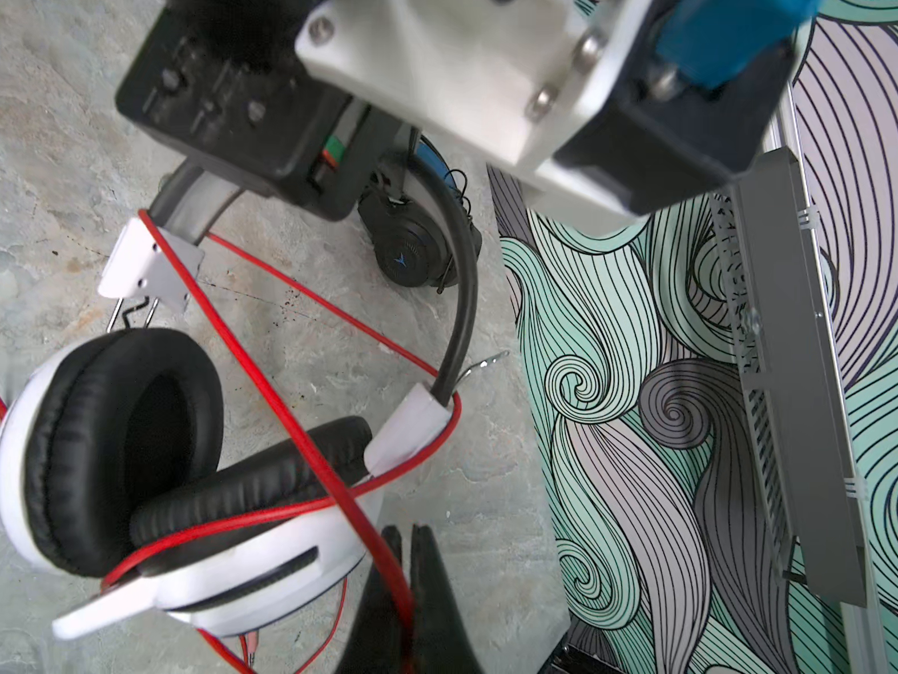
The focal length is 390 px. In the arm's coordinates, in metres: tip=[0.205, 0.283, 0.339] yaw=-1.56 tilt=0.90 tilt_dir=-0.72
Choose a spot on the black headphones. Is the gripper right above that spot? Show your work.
Black headphones: pixel (414, 258)
Where the gripper would land: (277, 488)
Gap right in the picture ~ 0.242 m
Gap up in the picture ~ 0.185 m
Picture right, in the arm's axes = (cos(yaw), sin(yaw)) = (cos(-1.56), sin(-1.56)) = (0.011, -1.000)
Picture up, in the arm's axes = (-sin(yaw), cos(yaw)) = (1.000, 0.011)
Move = gap right * picture right + gap up * picture up = 0.242 * (0.011, -1.000) + 0.185 * (1.000, 0.011) = (0.188, -0.240) m
Goal = tip + move = (0.205, 0.283) + (0.188, -0.240) = (0.393, 0.043) m
Length of the move = sqrt(0.188**2 + (-0.240)**2) = 0.305 m
Lined up (within 0.02 m)? 0.305 >= 0.02, so no
